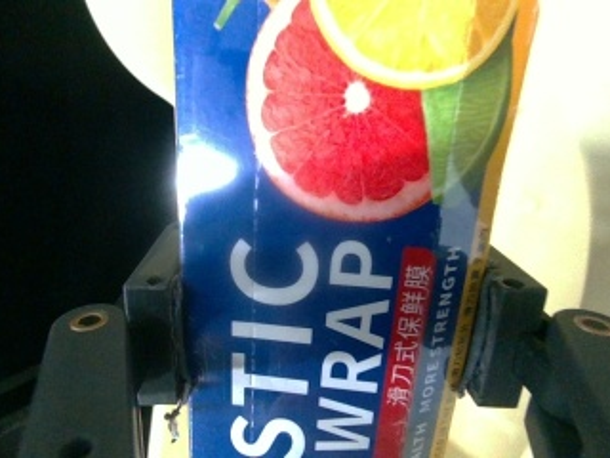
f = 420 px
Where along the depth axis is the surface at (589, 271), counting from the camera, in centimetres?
19.9 centimetres
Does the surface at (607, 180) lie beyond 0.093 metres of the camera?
Yes
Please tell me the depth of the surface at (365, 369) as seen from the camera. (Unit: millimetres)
71 millimetres
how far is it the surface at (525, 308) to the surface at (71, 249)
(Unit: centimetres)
85.6 centimetres
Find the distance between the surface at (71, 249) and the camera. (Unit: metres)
0.772 metres
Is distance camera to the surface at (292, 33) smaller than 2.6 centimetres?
No
